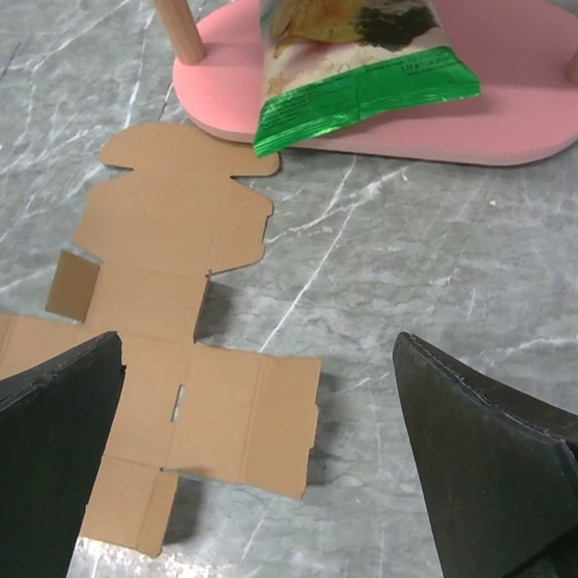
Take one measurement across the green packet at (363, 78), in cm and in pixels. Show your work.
Physical span ≈ 16.5 cm
Edge pixels: (265, 78), (477, 78)
Span in the image = 477 − 265 = 212 px
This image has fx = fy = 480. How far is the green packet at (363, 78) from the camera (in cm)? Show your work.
Distance from the camera = focal length × physical span ÷ span in the image = 480 × 16.5 ÷ 212 = 37.4 cm
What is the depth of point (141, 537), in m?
0.34
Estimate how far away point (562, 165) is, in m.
0.40
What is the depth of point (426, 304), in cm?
37.8
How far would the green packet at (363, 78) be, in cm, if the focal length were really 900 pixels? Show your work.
Distance from the camera = focal length × physical span ÷ span in the image = 900 × 16.5 ÷ 212 = 70.0 cm
